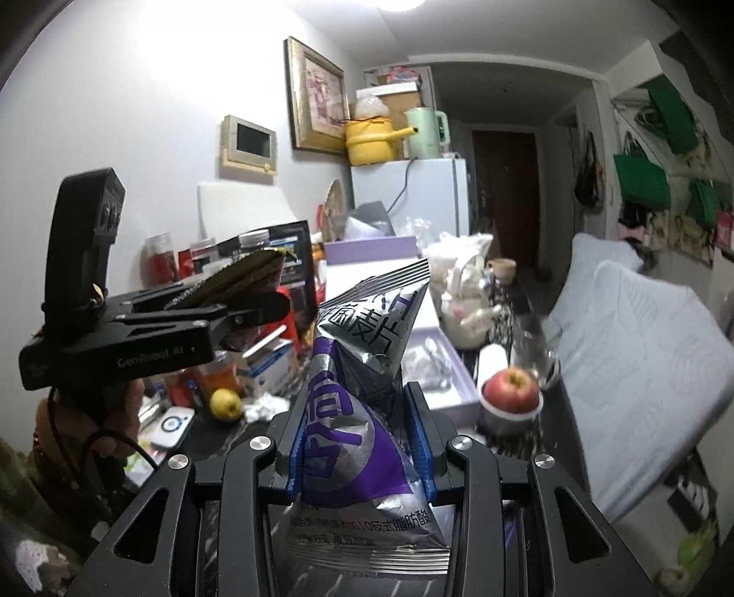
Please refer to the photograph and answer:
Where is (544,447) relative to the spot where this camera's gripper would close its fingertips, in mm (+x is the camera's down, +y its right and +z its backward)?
(149, 253, -170)

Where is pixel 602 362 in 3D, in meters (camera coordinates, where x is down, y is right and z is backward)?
(0.097, 0.478, -0.404)

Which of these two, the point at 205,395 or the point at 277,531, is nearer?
the point at 277,531

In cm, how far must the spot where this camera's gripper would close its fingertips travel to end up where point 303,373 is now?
43.4

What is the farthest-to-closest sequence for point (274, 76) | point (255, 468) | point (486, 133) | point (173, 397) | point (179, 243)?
1. point (486, 133)
2. point (274, 76)
3. point (179, 243)
4. point (173, 397)
5. point (255, 468)

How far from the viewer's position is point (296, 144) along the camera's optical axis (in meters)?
0.888

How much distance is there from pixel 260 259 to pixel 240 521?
13.5 cm

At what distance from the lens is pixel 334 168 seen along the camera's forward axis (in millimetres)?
1193

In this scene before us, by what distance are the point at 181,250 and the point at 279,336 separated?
1.016ft

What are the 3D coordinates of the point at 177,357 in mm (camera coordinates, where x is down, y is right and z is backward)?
(20, -82, -106)

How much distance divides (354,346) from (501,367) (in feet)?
1.405

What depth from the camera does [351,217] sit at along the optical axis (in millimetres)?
810

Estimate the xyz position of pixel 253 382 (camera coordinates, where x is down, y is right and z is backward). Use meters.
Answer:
(0.115, -0.180, -0.435)

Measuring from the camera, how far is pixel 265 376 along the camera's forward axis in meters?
0.453

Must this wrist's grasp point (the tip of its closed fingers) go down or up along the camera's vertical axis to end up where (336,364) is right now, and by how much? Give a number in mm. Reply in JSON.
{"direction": "up", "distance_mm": 18}

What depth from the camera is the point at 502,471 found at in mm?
68

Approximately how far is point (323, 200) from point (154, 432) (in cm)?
105.1

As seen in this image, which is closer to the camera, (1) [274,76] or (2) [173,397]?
(2) [173,397]

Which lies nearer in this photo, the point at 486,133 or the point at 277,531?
the point at 277,531

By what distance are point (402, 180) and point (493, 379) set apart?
1.013 metres

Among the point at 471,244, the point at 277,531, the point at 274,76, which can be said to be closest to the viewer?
the point at 277,531

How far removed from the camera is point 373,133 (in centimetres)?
102.4

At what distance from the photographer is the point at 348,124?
1044 millimetres

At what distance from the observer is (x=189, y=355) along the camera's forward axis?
0.359 feet

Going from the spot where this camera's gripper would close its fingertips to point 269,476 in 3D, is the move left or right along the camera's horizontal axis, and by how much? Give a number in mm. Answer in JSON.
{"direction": "left", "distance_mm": 27}

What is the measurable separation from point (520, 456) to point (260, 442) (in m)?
0.360

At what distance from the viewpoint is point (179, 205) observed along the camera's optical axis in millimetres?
510
